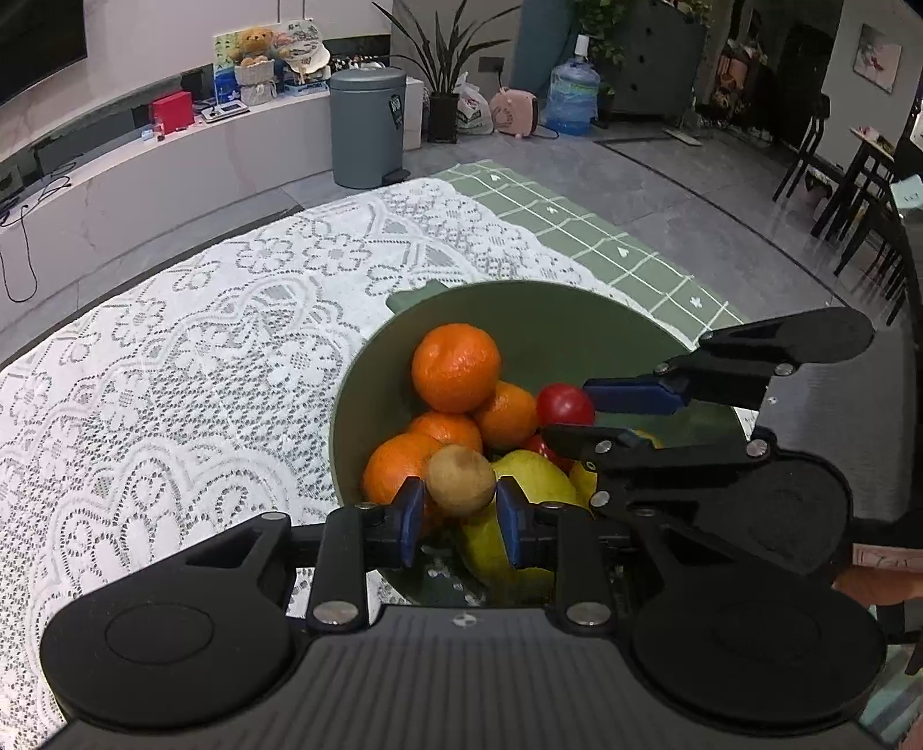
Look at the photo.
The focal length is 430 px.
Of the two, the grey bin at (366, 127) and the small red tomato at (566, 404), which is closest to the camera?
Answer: small red tomato
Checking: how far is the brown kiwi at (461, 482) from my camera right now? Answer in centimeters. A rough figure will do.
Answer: 15
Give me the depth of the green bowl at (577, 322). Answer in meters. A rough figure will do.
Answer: 0.25
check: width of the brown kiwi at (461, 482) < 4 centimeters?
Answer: yes
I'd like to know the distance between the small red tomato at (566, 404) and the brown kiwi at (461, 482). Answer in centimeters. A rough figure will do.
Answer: 8
